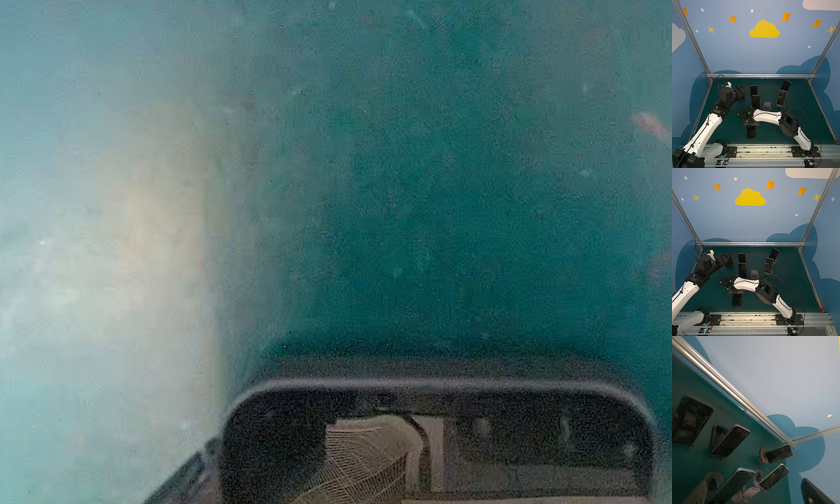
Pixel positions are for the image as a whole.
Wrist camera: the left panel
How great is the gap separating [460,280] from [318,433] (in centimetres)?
3.2

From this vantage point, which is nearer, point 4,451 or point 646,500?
point 646,500

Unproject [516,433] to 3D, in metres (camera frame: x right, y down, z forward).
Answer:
(0.030, 0.027, 0.086)

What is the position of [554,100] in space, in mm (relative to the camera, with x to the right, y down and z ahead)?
(33, -22, 74)

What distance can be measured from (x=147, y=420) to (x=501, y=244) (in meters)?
0.071

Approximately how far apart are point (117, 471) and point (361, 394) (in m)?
0.054

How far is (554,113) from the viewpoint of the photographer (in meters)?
0.074

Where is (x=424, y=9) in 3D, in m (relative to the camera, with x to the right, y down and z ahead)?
(0.013, -0.034, 0.074)

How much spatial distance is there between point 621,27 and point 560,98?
0.043 feet

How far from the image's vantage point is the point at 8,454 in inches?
4.78

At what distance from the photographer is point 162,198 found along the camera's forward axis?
95 mm

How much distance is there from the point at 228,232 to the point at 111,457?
4.9 centimetres

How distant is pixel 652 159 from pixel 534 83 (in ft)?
0.073

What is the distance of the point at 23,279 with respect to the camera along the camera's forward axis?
0.106m

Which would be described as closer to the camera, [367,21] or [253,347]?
[367,21]

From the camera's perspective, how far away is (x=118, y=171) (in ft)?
0.311

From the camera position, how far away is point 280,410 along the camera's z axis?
9.4cm

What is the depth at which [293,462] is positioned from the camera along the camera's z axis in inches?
3.80

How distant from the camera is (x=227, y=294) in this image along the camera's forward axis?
99 millimetres

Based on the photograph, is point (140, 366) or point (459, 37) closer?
point (459, 37)

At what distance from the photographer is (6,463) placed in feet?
0.401
